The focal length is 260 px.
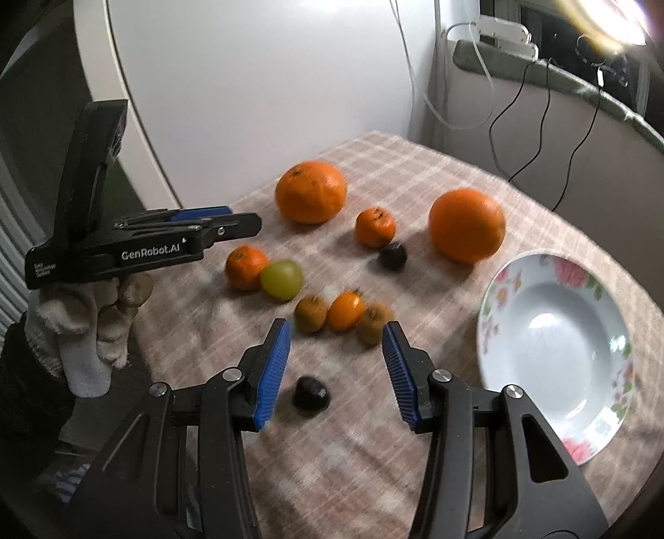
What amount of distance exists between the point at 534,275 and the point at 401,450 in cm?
17.0

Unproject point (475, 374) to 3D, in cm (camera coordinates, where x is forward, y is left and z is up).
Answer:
(14.7, -10.0, -7.9)

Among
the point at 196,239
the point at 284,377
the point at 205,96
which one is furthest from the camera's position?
the point at 205,96

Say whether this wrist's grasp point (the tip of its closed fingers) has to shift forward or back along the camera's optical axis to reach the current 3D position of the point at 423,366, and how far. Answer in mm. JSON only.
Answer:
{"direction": "back", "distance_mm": 50}

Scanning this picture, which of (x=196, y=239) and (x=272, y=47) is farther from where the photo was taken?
(x=272, y=47)

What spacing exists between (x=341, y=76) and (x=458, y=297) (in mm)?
370

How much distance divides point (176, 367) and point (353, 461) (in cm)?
15.6

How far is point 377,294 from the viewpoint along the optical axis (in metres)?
0.202

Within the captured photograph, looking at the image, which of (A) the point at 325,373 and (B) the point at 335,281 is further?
(B) the point at 335,281

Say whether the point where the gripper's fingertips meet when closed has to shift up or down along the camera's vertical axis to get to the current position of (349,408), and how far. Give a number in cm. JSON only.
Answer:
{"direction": "down", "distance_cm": 5.7}

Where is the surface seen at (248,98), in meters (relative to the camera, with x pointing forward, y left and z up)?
(0.267, 0.109, 0.212)

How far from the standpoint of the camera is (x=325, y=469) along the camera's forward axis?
119 millimetres

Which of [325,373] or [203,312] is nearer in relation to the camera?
[325,373]

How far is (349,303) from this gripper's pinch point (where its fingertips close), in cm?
5.2

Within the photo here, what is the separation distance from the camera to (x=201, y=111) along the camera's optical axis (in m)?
0.237

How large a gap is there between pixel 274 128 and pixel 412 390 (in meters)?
0.357

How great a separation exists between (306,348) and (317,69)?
14.61 inches

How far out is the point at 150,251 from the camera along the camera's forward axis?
0.108 meters

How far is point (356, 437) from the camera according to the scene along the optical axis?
0.433 ft

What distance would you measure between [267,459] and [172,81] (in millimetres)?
362

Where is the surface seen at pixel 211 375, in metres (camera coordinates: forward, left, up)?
(0.166, 0.093, -0.086)

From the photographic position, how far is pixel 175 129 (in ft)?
0.748

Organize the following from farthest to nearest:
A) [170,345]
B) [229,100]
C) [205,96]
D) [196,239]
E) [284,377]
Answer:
[229,100] > [205,96] > [170,345] > [284,377] > [196,239]

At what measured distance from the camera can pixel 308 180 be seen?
233mm

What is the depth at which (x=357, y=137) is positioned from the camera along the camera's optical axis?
0.400m

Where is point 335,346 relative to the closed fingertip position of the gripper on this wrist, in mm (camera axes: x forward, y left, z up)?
(48, 0, -24)

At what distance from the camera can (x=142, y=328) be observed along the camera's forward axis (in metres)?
0.199
